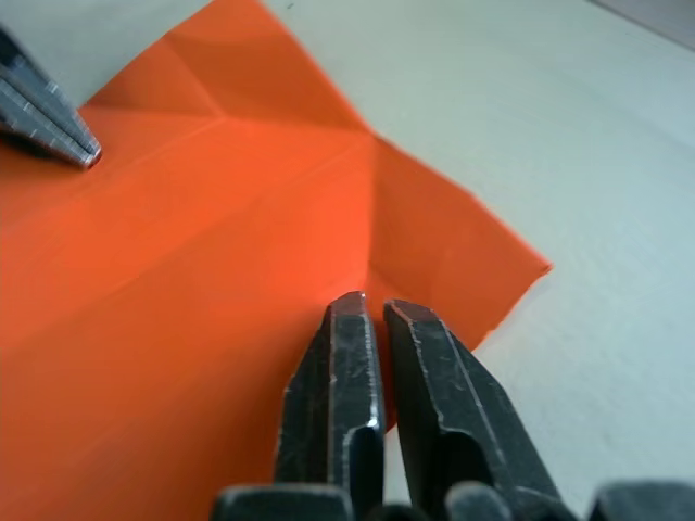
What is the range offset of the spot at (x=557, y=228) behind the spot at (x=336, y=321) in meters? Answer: about 0.047 m
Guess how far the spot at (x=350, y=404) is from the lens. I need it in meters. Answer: about 0.060 m
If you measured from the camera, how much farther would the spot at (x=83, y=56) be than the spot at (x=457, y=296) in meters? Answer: about 0.052 m
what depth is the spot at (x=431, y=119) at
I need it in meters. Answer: about 0.144 m
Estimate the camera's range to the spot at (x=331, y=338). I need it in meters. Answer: about 0.073 m
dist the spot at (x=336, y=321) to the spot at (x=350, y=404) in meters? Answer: about 0.019 m
